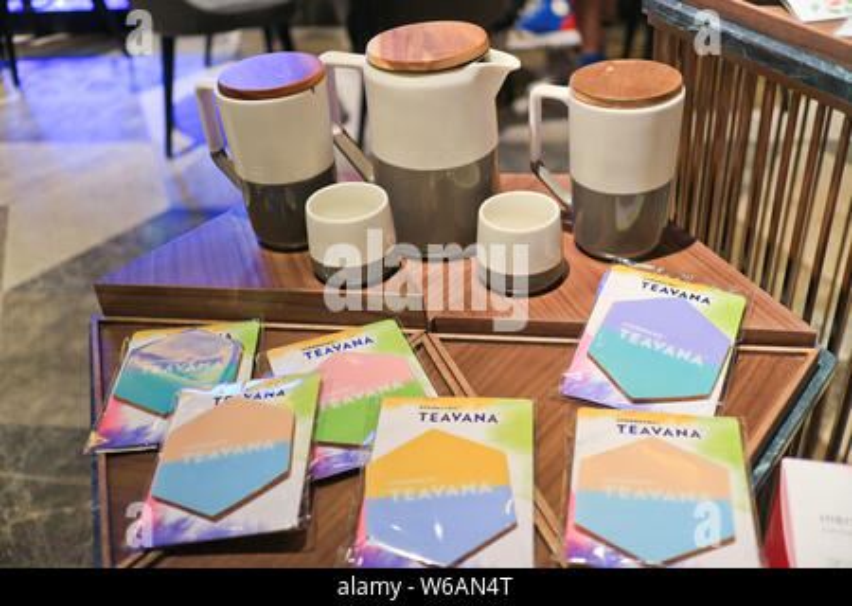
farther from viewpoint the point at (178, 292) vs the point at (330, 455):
the point at (178, 292)
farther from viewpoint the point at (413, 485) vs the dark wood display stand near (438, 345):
the dark wood display stand near (438, 345)
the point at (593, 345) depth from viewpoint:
82.2 cm
